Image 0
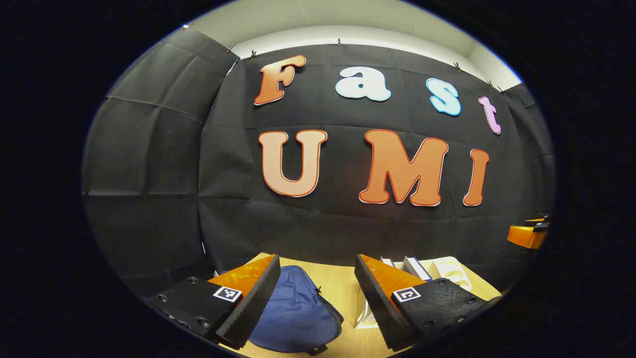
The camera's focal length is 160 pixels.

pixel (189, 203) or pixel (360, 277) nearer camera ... Pixel (360, 277)
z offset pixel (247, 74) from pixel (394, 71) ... 0.188 m
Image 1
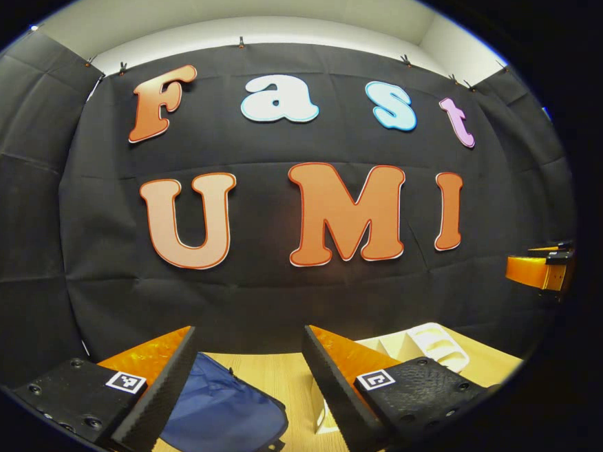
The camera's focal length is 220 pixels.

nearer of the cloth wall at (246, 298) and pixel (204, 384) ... Pixel (204, 384)
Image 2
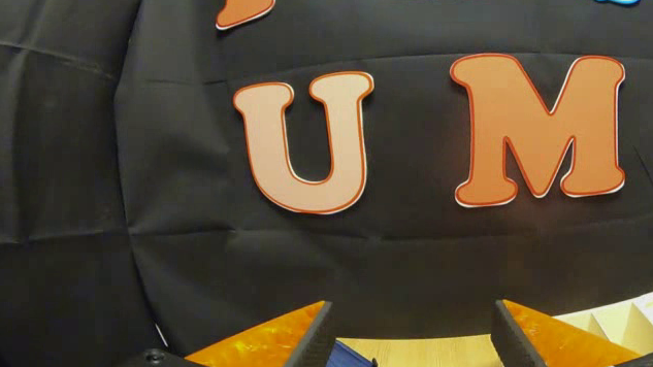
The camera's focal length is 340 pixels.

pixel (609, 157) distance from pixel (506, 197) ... 0.275 m
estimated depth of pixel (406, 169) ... 0.707 m
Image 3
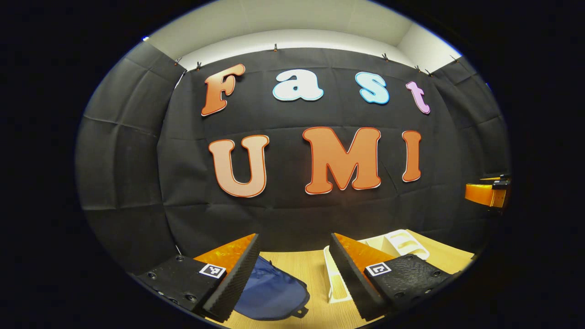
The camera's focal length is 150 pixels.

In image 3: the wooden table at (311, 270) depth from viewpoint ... 0.564 m
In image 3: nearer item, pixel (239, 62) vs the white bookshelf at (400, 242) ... The white bookshelf at (400, 242)
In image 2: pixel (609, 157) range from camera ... 0.532 m
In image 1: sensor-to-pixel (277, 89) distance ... 0.702 m
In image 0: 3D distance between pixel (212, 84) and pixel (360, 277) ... 1.154 m
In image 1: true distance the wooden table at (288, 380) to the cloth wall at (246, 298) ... 0.374 m
